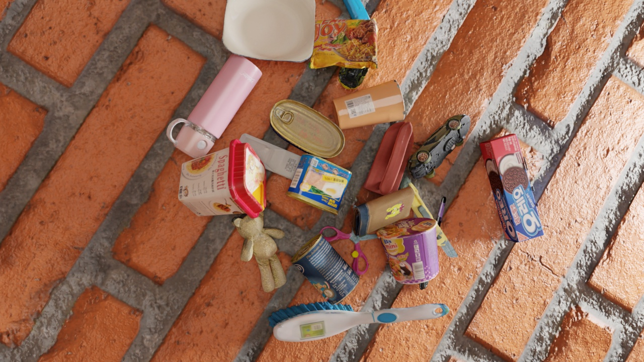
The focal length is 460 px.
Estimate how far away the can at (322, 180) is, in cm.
84.7
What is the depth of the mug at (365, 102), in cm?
86.1
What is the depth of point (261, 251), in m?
0.810
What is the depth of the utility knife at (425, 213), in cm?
89.8
